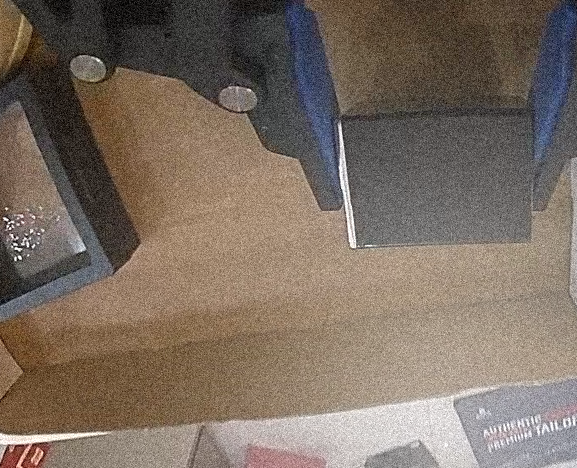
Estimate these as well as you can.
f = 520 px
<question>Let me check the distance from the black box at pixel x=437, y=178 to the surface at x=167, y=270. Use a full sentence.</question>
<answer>Measured in 3D, the distance from the black box at pixel x=437, y=178 to the surface at x=167, y=270 is 102 millimeters.</answer>
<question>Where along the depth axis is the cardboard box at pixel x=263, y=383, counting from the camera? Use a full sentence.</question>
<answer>The cardboard box at pixel x=263, y=383 is at a depth of 150 millimeters.</answer>
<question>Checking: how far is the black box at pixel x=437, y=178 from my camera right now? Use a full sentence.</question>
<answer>The distance from the camera to the black box at pixel x=437, y=178 is 102 millimeters.</answer>
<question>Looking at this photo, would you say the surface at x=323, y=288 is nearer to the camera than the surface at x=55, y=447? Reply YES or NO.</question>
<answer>YES.</answer>
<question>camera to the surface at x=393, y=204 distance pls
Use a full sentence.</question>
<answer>The distance from the camera to the surface at x=393, y=204 is 107 millimeters.</answer>
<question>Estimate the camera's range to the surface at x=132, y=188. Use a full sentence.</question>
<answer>The surface at x=132, y=188 has a depth from the camera of 161 millimeters.</answer>
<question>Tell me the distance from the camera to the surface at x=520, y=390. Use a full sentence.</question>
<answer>In camera coordinates, the surface at x=520, y=390 has a depth of 1128 millimeters.</answer>
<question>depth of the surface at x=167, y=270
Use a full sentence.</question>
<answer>The range from the camera to the surface at x=167, y=270 is 171 millimeters.</answer>
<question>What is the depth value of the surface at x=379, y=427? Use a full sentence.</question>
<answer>The image puts the surface at x=379, y=427 at a depth of 1273 millimeters.</answer>
